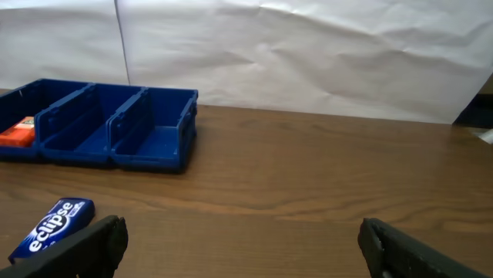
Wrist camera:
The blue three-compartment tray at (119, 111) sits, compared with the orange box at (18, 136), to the right in the photo.
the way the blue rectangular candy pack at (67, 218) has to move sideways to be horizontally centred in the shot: right.
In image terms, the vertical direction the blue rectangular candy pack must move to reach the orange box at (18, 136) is up.
